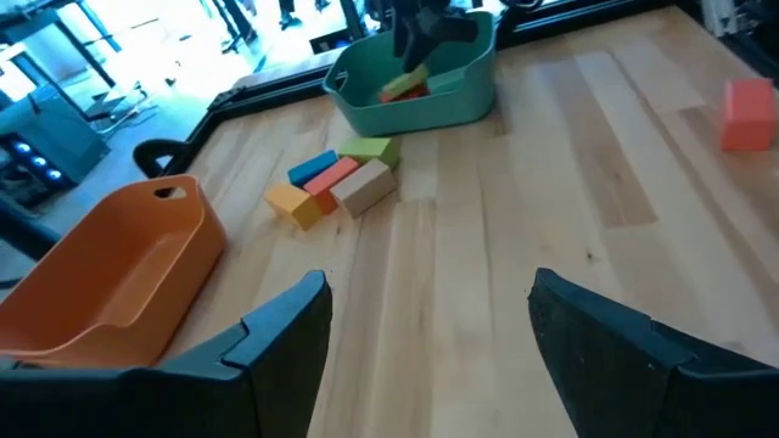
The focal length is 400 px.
**Question:** Which side of the frame, right or left, is free of the red block @ 750,104?
[A] right
[B] left
**Answer:** [B] left

**Question:** If you ran np.flipud on the photo, which side would the red block @ 750,104 appear on, left or right?
[A] left
[B] right
**Answer:** [B] right

**Question:** Does a band rising from the image's bottom edge touch the red block @ 750,104 before it touches the blue cube @ 301,174?
[A] yes
[B] no
**Answer:** [B] no

